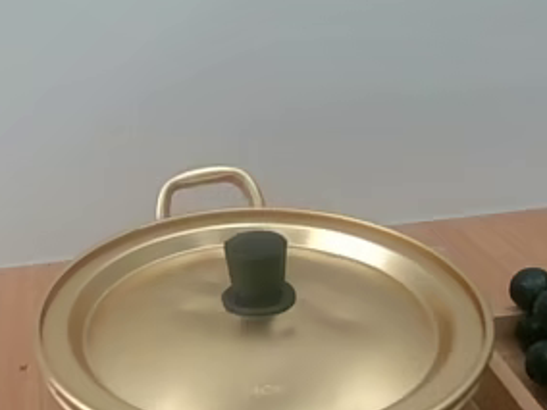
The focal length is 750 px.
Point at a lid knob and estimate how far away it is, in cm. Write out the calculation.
Pixel: (260, 291)
Opposite edges: (259, 231), (259, 314)
Span in the image = 314 - 231 = 83 px
True span: about 3.0 cm
Distance = focal length * true span / span in the image = 750 * 3.0 / 83 = 27.1 cm
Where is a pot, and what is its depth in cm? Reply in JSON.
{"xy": [274, 360], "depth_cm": 25.6}
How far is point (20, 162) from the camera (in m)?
0.456
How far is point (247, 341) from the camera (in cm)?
26.5
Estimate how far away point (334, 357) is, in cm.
25.8
